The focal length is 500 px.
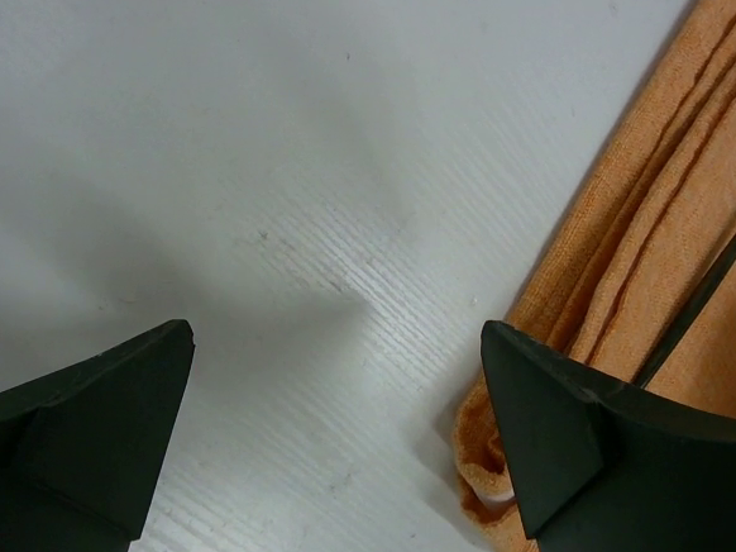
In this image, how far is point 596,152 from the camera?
0.226m

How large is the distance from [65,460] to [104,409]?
1.4 centimetres

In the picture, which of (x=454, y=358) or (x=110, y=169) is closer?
(x=110, y=169)

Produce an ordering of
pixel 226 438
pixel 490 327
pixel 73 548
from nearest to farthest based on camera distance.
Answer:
pixel 73 548 → pixel 490 327 → pixel 226 438

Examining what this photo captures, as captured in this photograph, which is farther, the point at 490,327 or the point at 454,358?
the point at 454,358

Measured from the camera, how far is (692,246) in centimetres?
24.0

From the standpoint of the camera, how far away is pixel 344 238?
180 millimetres

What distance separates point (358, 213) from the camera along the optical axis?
7.14 inches

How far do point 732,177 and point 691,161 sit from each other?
0.125ft

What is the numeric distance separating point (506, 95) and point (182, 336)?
158mm

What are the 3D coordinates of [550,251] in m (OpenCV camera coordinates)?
(0.079, -0.011, 0.214)

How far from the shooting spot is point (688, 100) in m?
0.238

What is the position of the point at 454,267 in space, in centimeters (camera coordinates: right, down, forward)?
(3.5, -0.3, 19.9)

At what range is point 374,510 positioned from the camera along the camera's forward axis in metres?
0.189

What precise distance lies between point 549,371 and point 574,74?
170 millimetres

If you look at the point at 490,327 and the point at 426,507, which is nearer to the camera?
the point at 490,327

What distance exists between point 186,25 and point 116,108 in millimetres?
35

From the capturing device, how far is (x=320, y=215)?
176 millimetres

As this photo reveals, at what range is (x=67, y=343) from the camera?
0.479ft

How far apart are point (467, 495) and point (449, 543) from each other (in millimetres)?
23

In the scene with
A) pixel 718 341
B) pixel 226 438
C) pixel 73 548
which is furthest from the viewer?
pixel 718 341

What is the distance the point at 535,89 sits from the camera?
211 mm

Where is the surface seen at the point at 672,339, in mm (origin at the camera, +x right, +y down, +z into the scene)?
(145, 30, 235)
